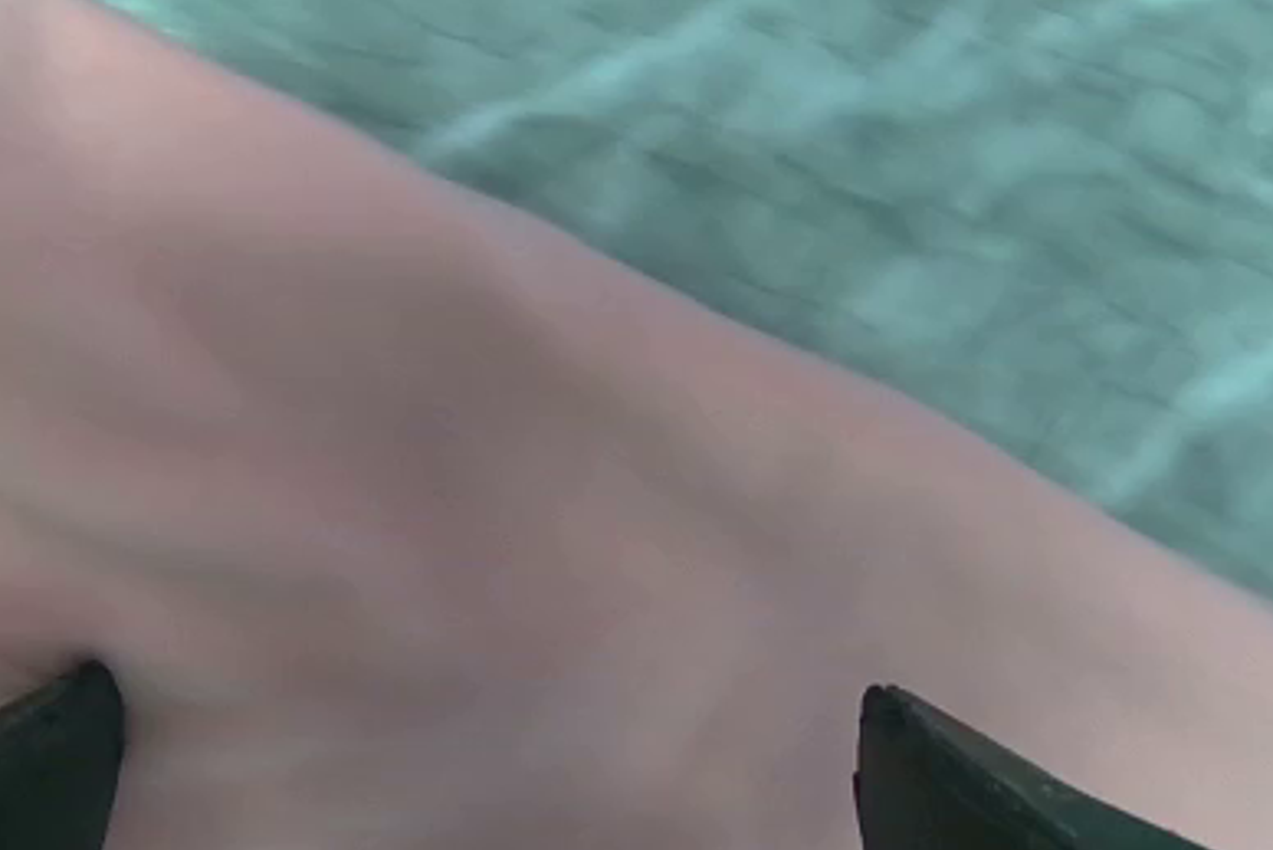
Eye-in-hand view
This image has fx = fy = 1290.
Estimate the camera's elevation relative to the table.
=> approx. 0.151 m
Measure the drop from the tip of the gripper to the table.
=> approx. 0.016 m
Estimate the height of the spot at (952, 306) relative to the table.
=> approx. 0.000 m
